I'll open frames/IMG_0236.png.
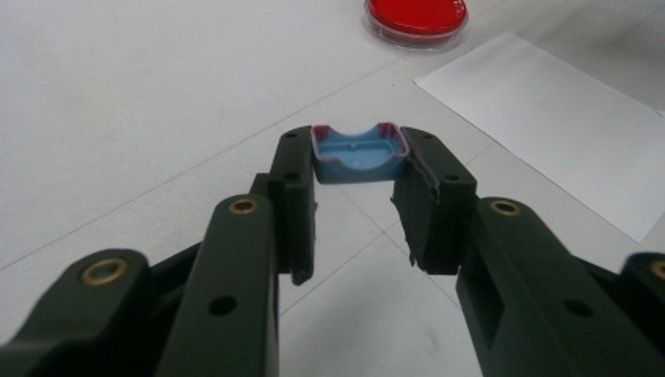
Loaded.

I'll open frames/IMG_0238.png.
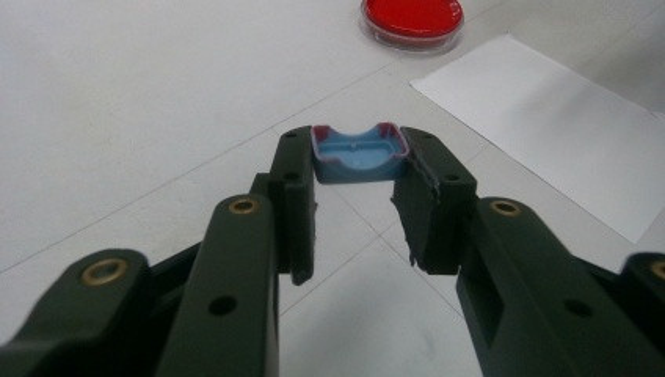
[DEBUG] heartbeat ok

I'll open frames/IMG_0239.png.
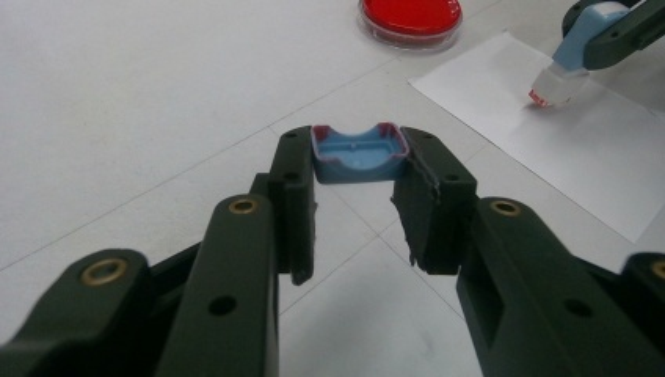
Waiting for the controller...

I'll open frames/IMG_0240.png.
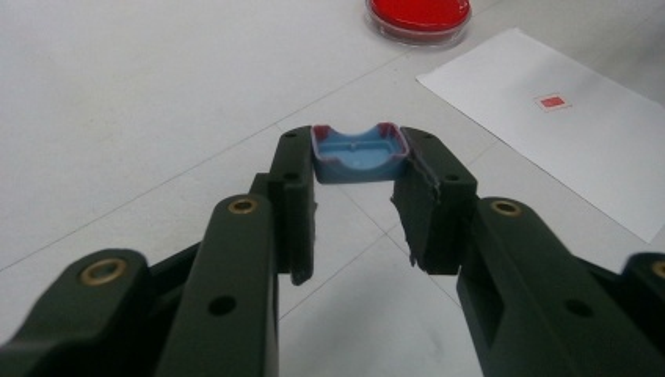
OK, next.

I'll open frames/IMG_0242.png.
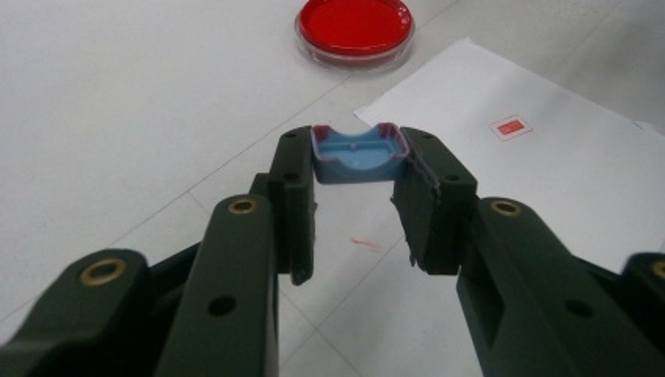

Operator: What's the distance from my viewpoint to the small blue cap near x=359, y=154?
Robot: That's 86 millimetres.
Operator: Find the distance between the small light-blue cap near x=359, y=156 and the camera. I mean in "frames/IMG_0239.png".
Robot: The camera is 86 millimetres from the small light-blue cap near x=359, y=156.
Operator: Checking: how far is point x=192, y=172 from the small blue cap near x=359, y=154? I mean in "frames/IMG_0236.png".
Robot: 125 millimetres or so.
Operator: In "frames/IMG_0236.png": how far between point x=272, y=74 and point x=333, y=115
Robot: My estimate is 56 millimetres.
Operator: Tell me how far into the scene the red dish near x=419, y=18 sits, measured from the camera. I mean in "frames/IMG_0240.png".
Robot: Looks like 245 millimetres.
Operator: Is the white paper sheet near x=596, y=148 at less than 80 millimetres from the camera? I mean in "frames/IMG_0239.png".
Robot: No.
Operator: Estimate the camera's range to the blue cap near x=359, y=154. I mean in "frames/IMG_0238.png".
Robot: It's roughly 86 millimetres from the lens.
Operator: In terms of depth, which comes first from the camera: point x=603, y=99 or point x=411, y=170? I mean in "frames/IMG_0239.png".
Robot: Point x=411, y=170 is the nearer one.
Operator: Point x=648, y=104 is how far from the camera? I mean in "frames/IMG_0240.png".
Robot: Estimated at 222 millimetres.
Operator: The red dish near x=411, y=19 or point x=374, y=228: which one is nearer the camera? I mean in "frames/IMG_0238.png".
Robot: Point x=374, y=228 is nearer.
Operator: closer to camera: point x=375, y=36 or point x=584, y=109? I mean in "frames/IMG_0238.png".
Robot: Going with point x=584, y=109.
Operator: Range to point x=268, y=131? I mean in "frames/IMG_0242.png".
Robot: 192 millimetres, roughly.
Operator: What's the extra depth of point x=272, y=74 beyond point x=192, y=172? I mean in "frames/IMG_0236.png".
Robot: I'd say 48 millimetres.
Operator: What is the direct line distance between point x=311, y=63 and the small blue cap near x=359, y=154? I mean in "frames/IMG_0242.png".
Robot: The distance is about 158 millimetres.
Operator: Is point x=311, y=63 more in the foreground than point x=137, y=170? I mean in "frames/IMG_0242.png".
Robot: No.
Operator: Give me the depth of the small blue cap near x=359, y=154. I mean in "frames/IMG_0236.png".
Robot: The small blue cap near x=359, y=154 sits about 87 millimetres away.
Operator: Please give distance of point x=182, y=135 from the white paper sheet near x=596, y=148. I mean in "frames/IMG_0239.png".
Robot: Looks like 246 millimetres.
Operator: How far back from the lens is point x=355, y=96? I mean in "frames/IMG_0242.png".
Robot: Somewhere near 207 millimetres.
